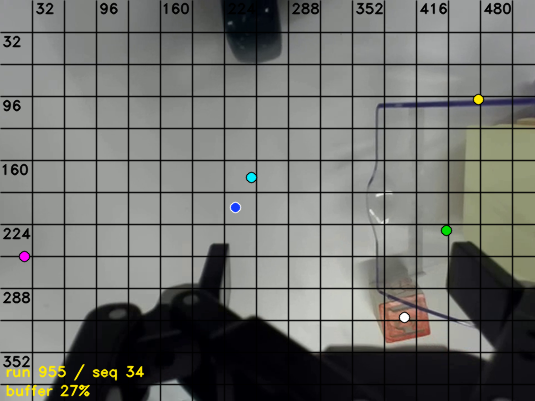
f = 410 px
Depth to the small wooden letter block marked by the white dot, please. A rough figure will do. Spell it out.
twenty-six centimetres
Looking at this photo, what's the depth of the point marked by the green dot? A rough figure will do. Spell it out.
twenty-eight centimetres
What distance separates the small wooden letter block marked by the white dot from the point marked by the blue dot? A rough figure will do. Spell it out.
thirteen centimetres
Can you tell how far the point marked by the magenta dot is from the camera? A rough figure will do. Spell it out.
thirty centimetres
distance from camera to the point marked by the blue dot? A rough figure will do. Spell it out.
twenty-eight centimetres
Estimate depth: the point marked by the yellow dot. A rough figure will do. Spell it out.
twenty-six centimetres
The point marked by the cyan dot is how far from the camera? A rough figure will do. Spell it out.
twenty-eight centimetres
